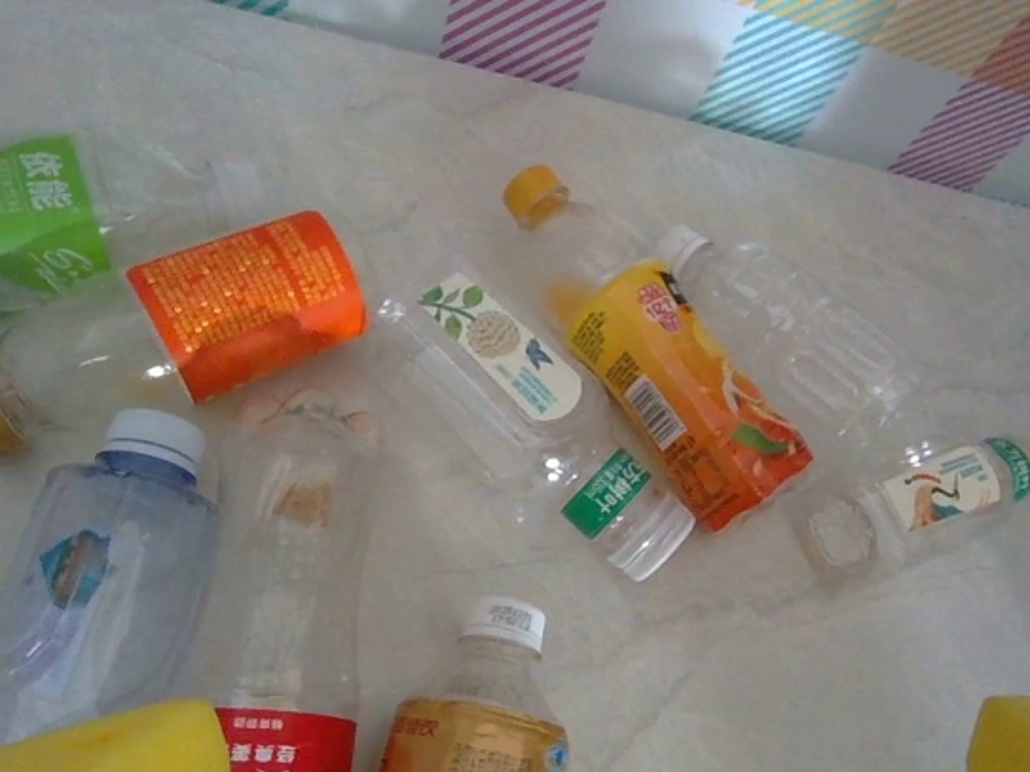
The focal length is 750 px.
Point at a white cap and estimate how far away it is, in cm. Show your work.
Location: (505, 623)
Edge pixels: (470, 613), (542, 629)
Apparent size = √((542 − 470)² + (629 − 613)²) = 74 px
Physical size ≈ 2.8 cm
Depth = focal length × physical size ÷ apparent size = 750 × 2.8 ÷ 74 = 28.4 cm
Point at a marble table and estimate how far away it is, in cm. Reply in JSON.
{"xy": [886, 702], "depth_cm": 37.4}
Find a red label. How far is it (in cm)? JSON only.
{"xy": [283, 750], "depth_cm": 22.1}
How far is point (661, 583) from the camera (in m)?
0.357
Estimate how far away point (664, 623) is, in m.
0.349
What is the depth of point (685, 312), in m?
0.354
